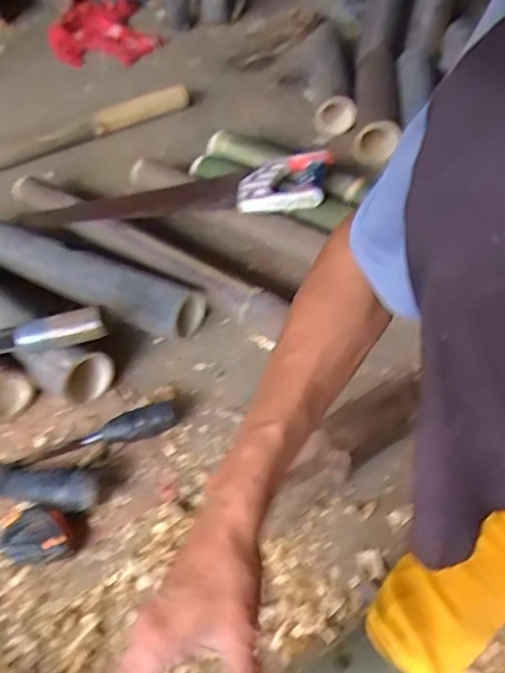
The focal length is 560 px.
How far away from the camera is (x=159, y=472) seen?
2.093ft

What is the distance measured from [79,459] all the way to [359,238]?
46.4 cm

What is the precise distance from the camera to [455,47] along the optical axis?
1.024 meters

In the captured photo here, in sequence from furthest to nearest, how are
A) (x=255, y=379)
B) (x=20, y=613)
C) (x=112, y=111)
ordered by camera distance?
(x=112, y=111)
(x=255, y=379)
(x=20, y=613)

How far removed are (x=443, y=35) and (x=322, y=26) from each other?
0.960 feet

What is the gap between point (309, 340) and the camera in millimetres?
360

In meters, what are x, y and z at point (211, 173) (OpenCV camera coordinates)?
(-0.069, -0.272, 0.929)

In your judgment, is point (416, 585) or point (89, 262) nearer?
point (416, 585)

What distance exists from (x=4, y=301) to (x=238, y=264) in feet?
1.105

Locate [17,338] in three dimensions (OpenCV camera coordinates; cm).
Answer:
(-27.8, 0.3, 65.4)

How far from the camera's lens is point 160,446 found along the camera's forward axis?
659 mm

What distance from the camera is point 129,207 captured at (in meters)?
0.855

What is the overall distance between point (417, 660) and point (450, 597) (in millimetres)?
53

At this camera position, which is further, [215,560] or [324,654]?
[324,654]

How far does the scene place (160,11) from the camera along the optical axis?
4.600 feet

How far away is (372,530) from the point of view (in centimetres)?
57.4

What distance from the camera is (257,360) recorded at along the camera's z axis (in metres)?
0.742

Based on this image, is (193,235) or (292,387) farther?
(193,235)

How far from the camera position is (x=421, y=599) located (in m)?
0.444

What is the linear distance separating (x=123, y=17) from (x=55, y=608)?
1324mm

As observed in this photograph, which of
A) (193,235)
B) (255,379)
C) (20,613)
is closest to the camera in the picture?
(20,613)

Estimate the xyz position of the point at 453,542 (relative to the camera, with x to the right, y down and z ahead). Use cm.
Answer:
(12.7, 13.1, 35.1)

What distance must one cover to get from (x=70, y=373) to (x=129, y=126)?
674 millimetres
